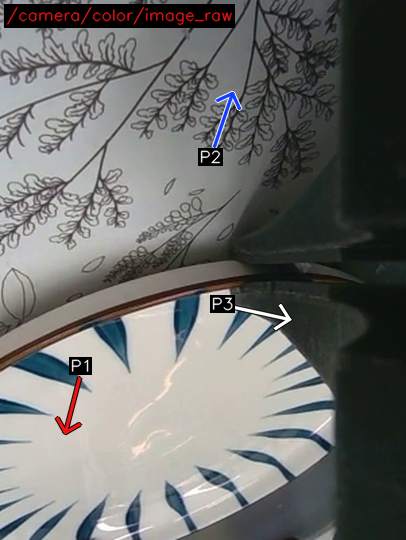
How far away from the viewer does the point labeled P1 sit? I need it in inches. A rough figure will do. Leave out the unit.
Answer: 7
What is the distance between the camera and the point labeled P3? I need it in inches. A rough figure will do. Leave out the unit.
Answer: 4
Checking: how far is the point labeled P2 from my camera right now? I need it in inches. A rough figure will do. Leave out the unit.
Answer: 4
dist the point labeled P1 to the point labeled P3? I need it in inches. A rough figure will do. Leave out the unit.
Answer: 5
